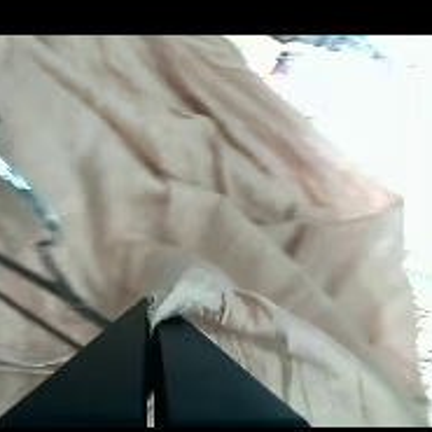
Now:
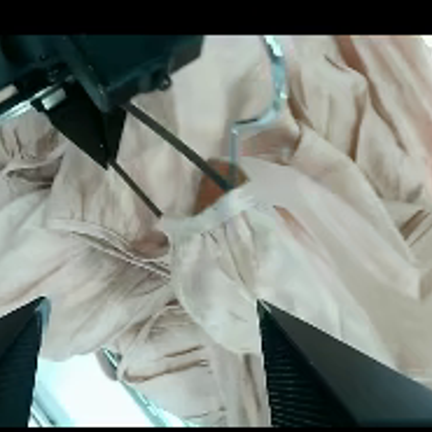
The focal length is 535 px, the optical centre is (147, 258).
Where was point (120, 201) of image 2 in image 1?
[3, 314]
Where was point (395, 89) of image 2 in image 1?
[242, 121]
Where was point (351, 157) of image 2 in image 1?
[224, 194]
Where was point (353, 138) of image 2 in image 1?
[219, 178]
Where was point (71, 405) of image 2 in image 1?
out of view
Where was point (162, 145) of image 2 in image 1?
[31, 242]
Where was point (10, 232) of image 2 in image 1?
out of view
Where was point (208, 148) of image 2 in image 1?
[79, 231]
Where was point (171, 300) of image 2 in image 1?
hidden
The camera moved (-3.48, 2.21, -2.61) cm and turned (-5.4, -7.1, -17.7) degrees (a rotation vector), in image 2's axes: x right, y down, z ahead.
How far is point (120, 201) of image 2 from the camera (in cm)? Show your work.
Match in image 1: (3, 314)
Lens distortion: small
Without the rotation = (3, 314) rotated by (5.4, 7.1, 17.7) degrees = (69, 228)
Parallax in x = 69 - 120 = -51 px
Pixels from centre = 69 - 147 = -78 px
Depth = (focal length · move right - pixels from centre · move ahead) / parallax = (535 · (-3.48) - (-78) · (-2.61)) / (-51) = (-1861.8 - 203.58) / (-51) = -2065.38 / (-51) = 40.5 cm
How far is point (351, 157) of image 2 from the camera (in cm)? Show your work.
Match in image 1: (224, 194)
Lens distortion: small
Without the rotation = (224, 194) rotated by (5.4, 7.1, 17.7) degrees = (318, 179)
Parallax in x = 318 - 351 = -33 px
Pixels from centre = 318 - 147 = 171 px
Depth = (focal length · move right - pixels from centre · move ahead) / parallax = (535 · (-3.48) - 171 · (-2.61)) / (-33) = (-1861.8 - (-446.31)) / (-33) = -1415.49 / (-33) = 42.9 cm
